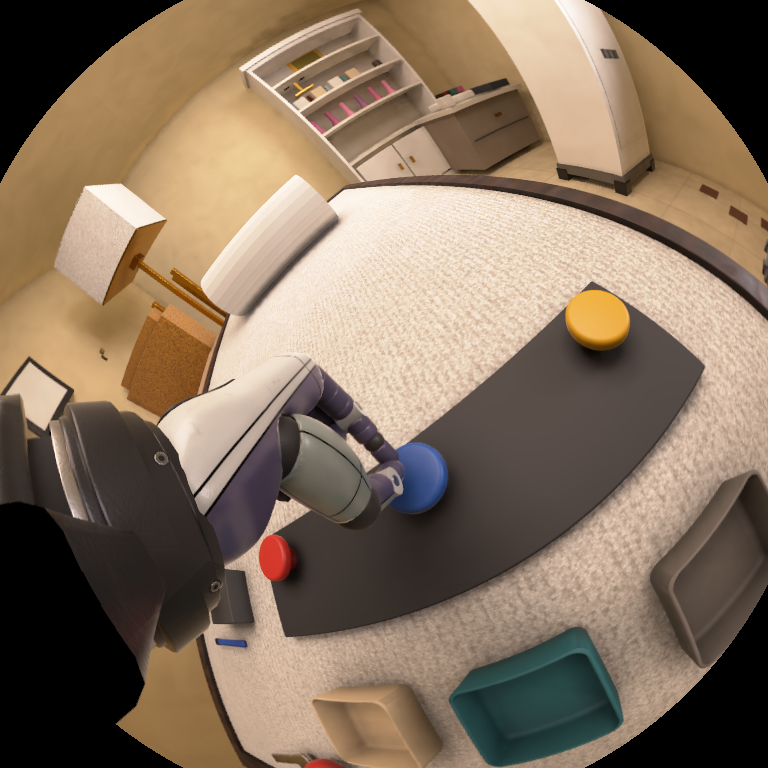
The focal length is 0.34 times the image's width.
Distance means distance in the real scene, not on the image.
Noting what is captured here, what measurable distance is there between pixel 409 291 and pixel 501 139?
9.202 feet

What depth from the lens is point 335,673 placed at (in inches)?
5.45

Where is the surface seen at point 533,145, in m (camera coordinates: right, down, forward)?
(1.702, -2.715, 1.723)

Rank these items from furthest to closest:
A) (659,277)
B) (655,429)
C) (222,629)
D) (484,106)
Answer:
(484,106) → (222,629) → (659,277) → (655,429)

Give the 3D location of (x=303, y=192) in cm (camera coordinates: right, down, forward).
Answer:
(-25.7, -61.1, 65.0)

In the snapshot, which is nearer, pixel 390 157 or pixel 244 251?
pixel 244 251

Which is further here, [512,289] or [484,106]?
[484,106]

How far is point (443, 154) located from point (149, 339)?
326.0cm

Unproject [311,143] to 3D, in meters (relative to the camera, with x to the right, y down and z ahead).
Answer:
(-0.810, -2.688, 1.959)

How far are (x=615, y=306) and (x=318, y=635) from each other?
39.1 centimetres

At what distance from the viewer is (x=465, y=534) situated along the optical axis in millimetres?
153

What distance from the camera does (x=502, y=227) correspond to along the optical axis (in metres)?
0.291

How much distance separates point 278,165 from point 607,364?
333.3 cm

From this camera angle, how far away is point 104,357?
1354mm

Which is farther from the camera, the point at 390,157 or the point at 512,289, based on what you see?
the point at 390,157

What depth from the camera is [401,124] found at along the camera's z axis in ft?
6.436

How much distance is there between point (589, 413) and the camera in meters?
0.138

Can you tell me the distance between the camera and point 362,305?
393mm

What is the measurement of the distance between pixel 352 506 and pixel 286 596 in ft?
0.772

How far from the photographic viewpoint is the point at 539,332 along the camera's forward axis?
188mm

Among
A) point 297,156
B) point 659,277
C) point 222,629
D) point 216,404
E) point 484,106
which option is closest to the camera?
point 216,404

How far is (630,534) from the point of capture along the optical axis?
9.2 cm

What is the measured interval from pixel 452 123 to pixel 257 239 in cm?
228.9
